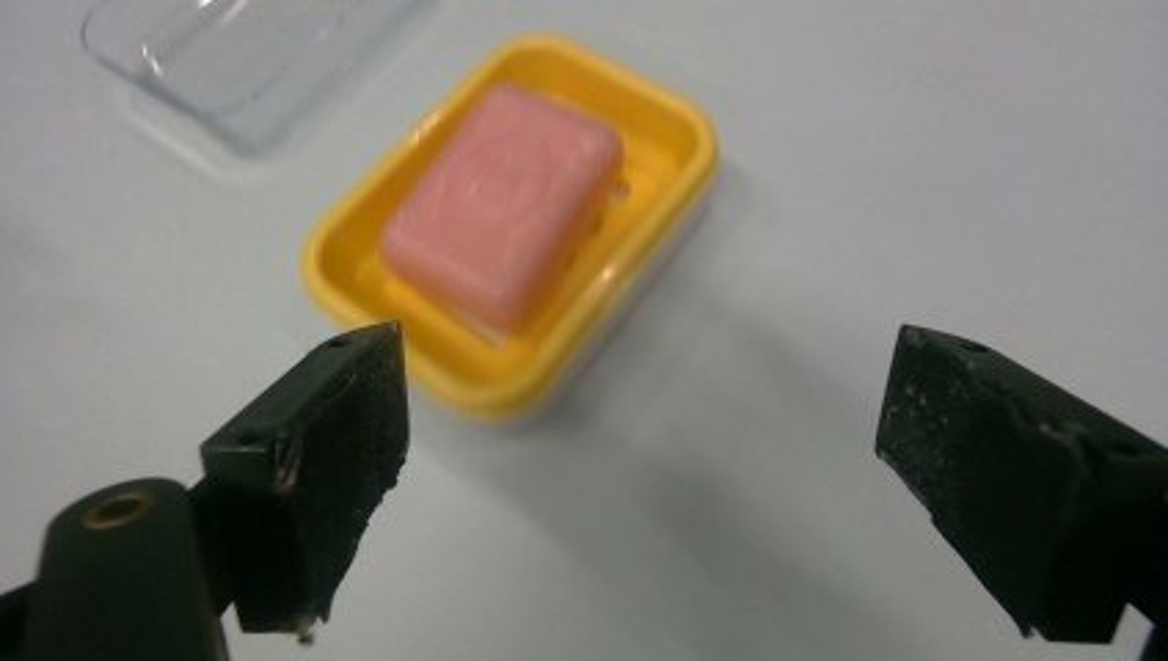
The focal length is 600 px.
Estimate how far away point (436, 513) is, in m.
0.19
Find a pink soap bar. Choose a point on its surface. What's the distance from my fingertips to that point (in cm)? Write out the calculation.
Where the fingertips would meet: pixel (630, 365), depth ≈ 11.2 cm
Pink soap bar: pixel (488, 227), depth ≈ 18.2 cm
Forward = object depth − fingertip depth = 18.2 − 11.2 = 7.0 cm
Right of the fingertips ≈ -3.7 cm
Down from the fingertips ≈ -3.8 cm
Total distance = √(forward² + right² + down²) = √(7.0² + (-3.7)² + (-3.8)²) = 8.8 cm
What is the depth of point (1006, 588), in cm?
7.1
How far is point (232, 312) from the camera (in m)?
0.22
